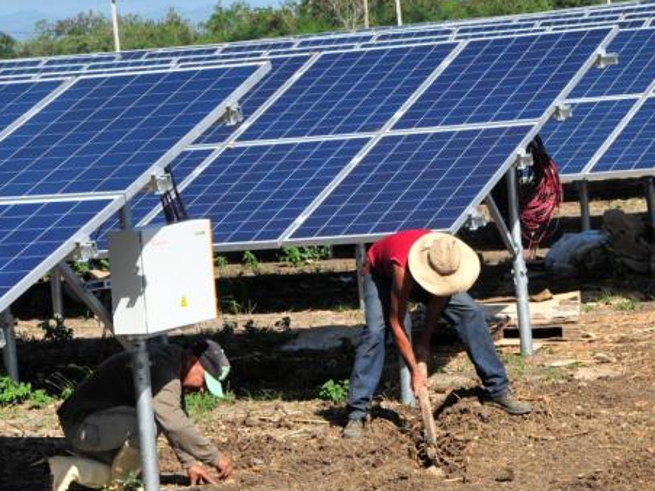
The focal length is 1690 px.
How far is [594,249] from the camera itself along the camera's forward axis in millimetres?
19533

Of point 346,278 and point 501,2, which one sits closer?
point 346,278

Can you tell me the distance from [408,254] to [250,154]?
3.93m

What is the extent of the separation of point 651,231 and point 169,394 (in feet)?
34.8

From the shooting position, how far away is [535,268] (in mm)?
20593

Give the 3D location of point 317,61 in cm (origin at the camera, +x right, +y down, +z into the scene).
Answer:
(-10, -188, 1731)

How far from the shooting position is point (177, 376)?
10.8 m

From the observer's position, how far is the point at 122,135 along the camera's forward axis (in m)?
10.9

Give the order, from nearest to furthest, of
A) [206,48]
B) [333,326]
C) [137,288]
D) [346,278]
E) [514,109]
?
1. [137,288]
2. [514,109]
3. [333,326]
4. [346,278]
5. [206,48]

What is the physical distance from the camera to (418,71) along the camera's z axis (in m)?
16.3

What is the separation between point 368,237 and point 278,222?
880mm

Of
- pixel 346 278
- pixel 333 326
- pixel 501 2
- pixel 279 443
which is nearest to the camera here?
pixel 279 443

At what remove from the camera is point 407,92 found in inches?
623

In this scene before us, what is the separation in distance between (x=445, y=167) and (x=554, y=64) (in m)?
2.22

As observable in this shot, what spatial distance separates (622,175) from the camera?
1747cm

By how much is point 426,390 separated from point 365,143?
3.89m

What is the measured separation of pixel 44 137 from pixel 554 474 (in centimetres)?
395

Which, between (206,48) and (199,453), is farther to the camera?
(206,48)

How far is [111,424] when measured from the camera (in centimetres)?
1077

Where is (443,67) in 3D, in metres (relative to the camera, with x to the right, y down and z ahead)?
(1.11, -1.71, 16.24)

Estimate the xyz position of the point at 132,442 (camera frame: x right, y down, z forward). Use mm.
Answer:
(-1252, 1266, 10892)

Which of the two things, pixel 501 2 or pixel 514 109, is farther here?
pixel 501 2

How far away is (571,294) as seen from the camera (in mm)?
17171
